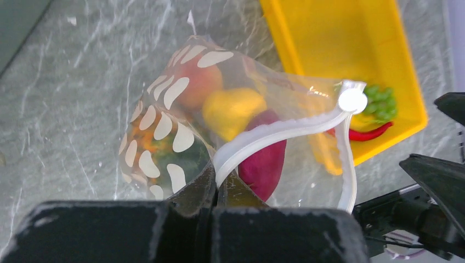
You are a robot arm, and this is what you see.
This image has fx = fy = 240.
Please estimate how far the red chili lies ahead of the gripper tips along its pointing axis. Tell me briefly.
About 214 millimeters, forward only.
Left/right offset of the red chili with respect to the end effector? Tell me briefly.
Should be 260 millimeters to the right.
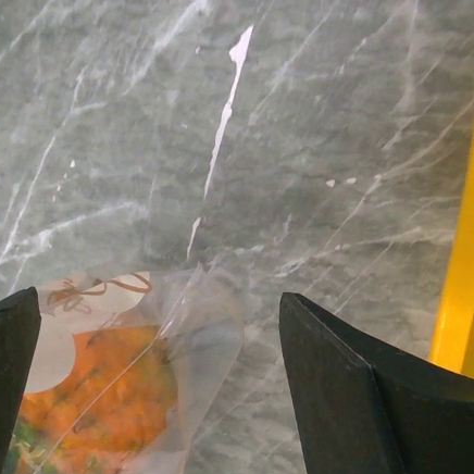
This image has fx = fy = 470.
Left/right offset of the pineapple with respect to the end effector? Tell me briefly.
Should be 30 millimeters to the left.
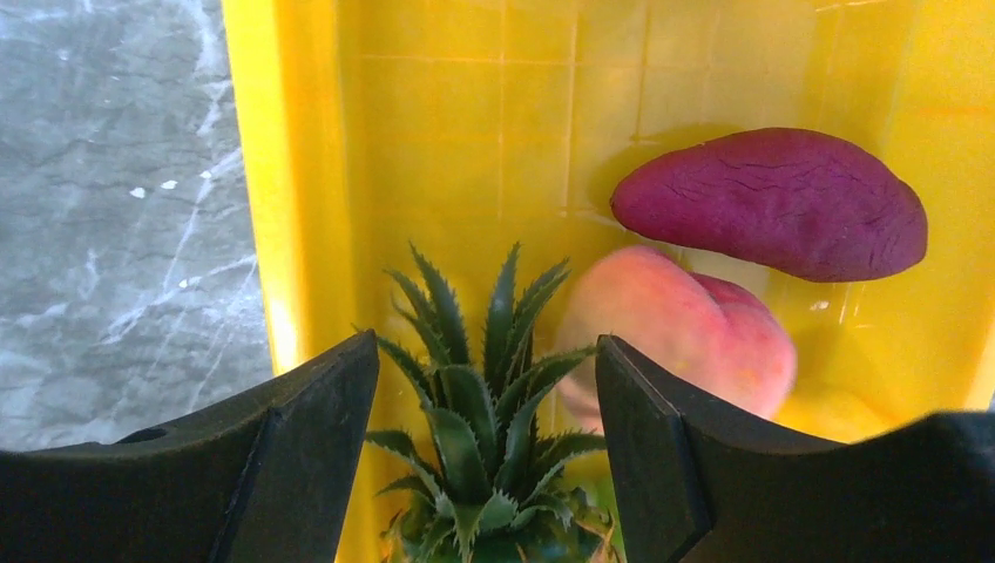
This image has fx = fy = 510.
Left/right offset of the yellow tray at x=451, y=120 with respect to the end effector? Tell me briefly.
Should be 15 millimeters to the left.
